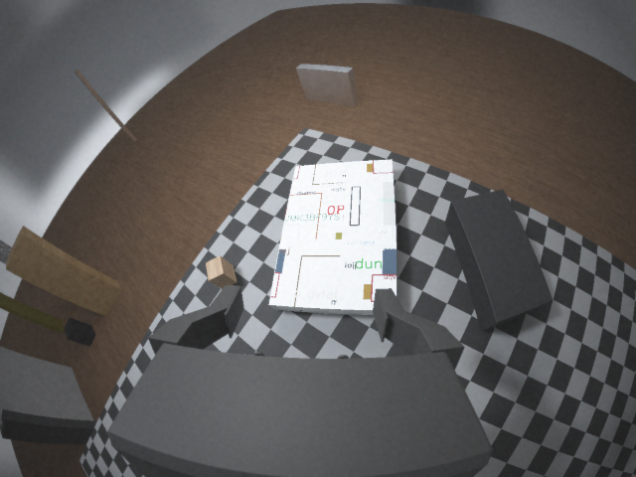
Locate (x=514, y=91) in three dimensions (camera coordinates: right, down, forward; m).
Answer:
(1.615, -1.206, 1.548)

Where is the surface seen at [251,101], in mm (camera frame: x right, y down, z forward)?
(-615, -1273, 2217)

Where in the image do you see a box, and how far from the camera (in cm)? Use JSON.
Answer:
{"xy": [496, 258], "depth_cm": 24.1}

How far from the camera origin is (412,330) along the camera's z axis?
128 millimetres

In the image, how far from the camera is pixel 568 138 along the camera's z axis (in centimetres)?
122.9

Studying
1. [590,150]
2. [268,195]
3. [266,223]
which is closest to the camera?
[266,223]

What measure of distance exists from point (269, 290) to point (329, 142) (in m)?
0.28

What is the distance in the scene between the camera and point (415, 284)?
0.30 meters

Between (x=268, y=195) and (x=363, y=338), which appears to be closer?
(x=363, y=338)

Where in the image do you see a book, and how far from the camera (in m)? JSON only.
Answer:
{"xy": [337, 238], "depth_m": 0.328}

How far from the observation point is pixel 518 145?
1311 millimetres

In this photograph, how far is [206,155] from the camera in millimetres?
1977

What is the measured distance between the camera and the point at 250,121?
6.692ft

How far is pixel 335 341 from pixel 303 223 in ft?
0.51

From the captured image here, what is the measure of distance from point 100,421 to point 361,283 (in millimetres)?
542

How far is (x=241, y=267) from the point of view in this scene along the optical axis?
0.38 meters

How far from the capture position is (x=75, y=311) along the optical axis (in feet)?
5.29

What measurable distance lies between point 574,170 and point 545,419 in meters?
1.81

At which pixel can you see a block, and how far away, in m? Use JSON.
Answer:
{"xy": [221, 272], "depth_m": 0.336}

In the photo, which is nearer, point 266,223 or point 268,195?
point 266,223
